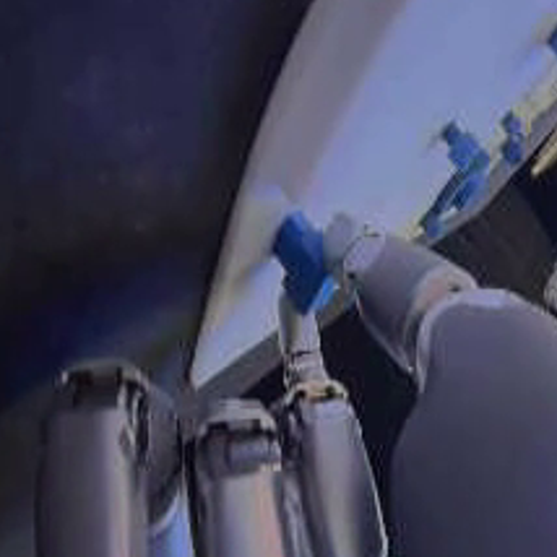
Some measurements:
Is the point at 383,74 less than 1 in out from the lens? no
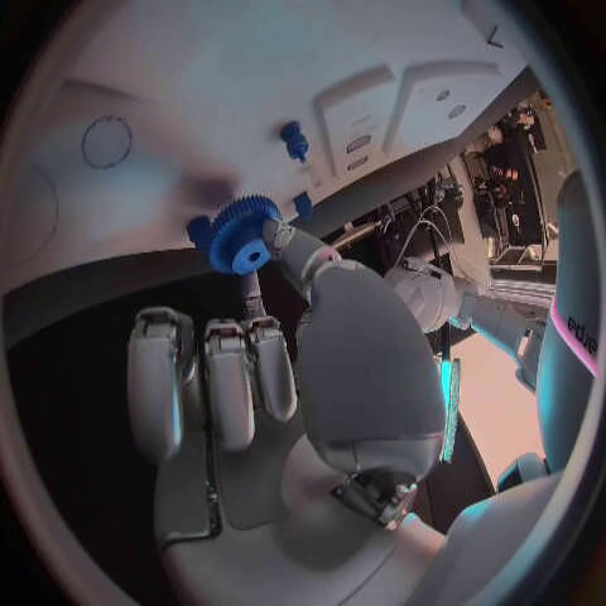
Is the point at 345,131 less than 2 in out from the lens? no
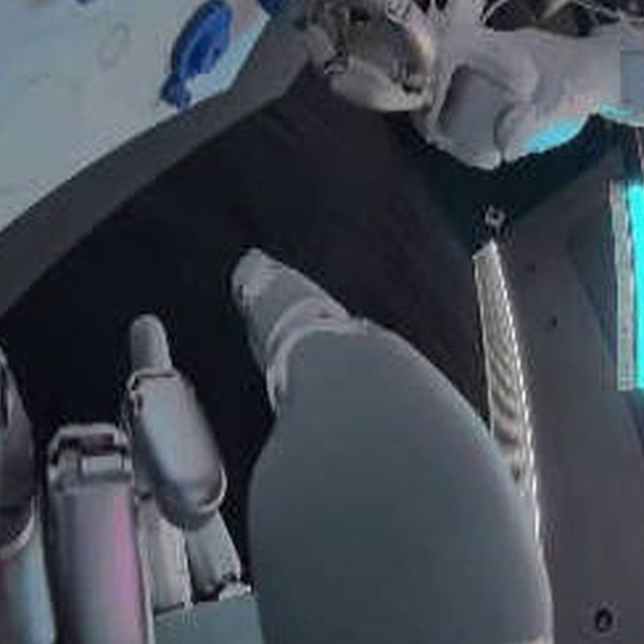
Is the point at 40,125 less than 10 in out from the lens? yes
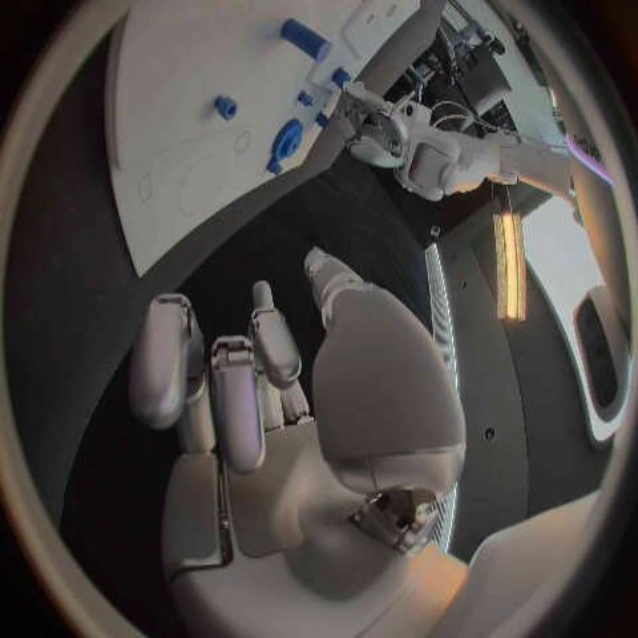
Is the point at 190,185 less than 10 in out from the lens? yes
